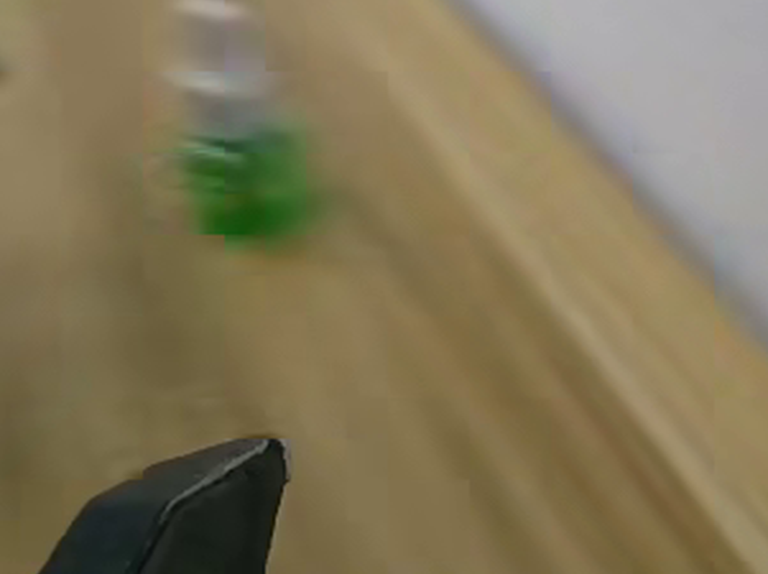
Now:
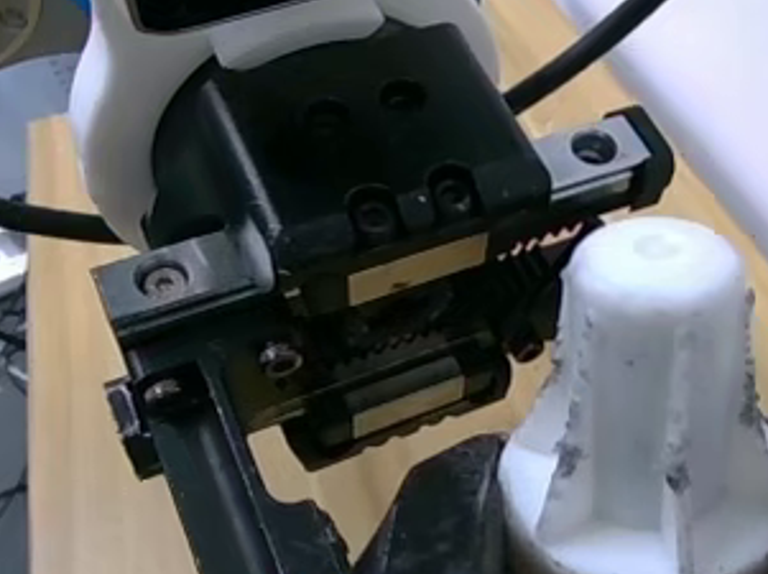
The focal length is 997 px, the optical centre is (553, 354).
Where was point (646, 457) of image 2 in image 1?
moved
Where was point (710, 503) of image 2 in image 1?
moved
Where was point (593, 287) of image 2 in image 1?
moved
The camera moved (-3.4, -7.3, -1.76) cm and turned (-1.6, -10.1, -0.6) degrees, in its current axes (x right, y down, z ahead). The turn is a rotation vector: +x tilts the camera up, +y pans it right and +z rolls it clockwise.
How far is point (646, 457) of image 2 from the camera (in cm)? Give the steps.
Same point in image 1: it moved, so can't triangulate
Depth ≈ 7.8 cm
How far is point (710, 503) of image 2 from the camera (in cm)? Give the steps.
Same point in image 1: it moved, so can't triangulate
Depth ≈ 8.1 cm
